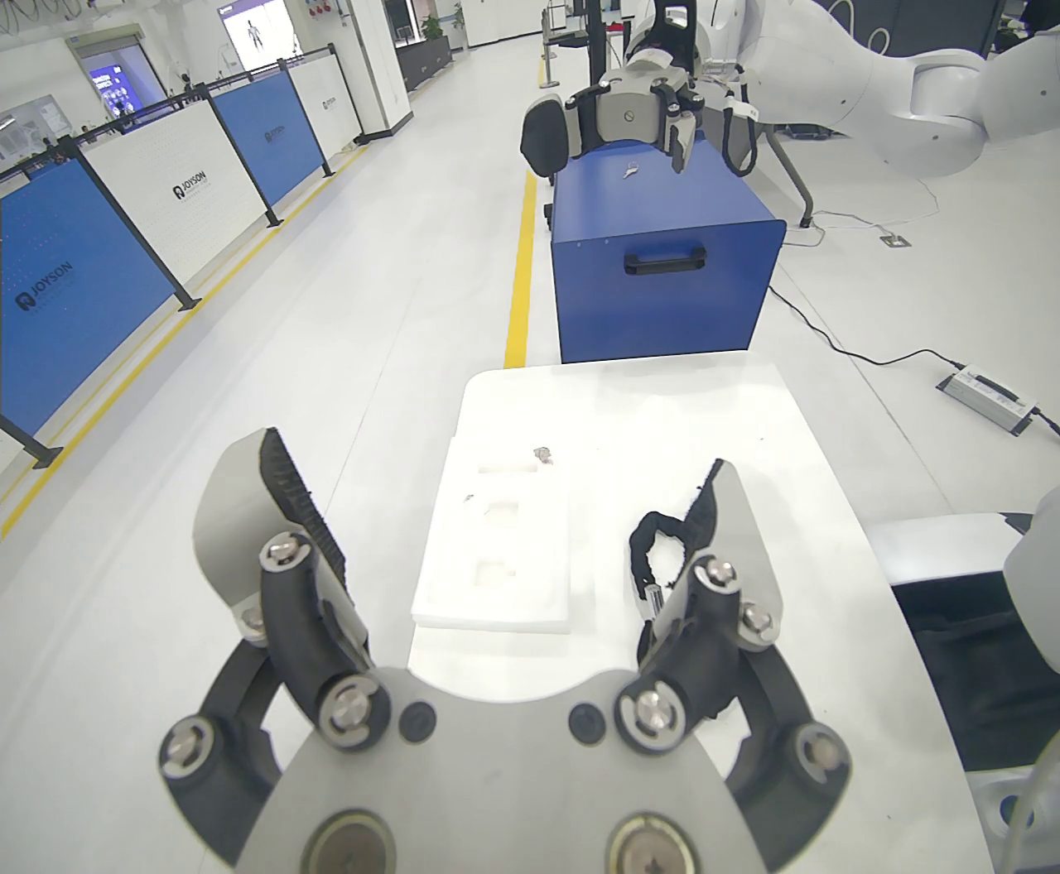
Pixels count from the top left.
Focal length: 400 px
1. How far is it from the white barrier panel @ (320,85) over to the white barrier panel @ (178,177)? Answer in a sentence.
It's about 272.7 centimetres.
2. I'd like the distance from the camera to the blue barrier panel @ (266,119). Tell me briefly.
354.7 centimetres from the camera.
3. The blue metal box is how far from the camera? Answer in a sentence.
The blue metal box sits about 71.7 centimetres away.
